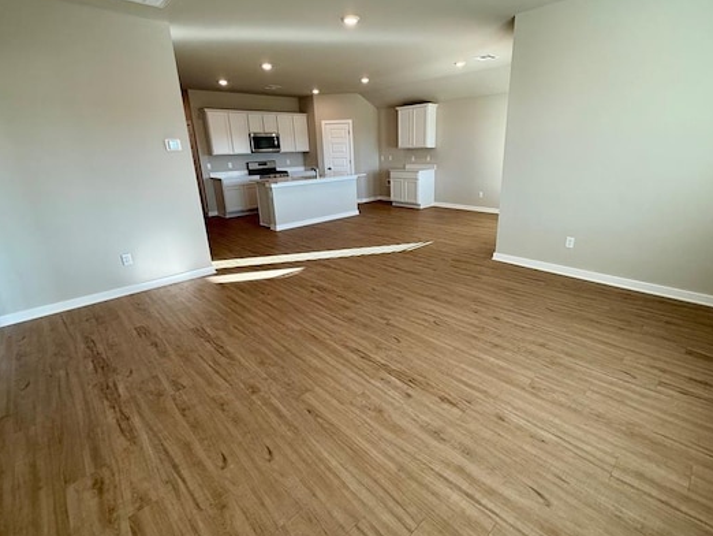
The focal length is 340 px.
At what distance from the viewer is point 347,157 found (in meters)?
8.42

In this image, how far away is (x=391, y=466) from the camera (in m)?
1.54

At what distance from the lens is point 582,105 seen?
3.04 meters

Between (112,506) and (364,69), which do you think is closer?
(112,506)

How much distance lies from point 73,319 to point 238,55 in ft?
12.0

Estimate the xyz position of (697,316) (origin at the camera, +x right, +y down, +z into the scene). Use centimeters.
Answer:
(271, 38, 259)

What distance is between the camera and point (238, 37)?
12.3 ft

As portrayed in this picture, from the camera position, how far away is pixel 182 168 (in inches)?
144

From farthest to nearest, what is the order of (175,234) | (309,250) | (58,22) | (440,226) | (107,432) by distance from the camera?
(440,226) > (309,250) > (175,234) > (58,22) > (107,432)

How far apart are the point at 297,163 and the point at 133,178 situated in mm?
5457

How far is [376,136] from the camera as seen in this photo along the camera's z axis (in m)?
8.73

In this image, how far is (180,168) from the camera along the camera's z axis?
3.66 m

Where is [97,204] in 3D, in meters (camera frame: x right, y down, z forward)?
(-2.45, -0.61, 3.29)

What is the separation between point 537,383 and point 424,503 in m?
1.05

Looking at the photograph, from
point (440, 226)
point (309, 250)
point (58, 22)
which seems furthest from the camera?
point (440, 226)

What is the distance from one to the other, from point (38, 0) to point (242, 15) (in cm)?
154

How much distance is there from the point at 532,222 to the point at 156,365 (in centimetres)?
375

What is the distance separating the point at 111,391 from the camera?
7.02 ft

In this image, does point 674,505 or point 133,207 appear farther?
point 133,207

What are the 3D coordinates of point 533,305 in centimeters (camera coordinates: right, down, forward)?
(157, 32, 293)

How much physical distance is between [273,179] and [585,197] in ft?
17.3

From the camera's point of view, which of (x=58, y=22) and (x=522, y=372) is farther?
(x=58, y=22)

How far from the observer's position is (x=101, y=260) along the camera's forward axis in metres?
3.41
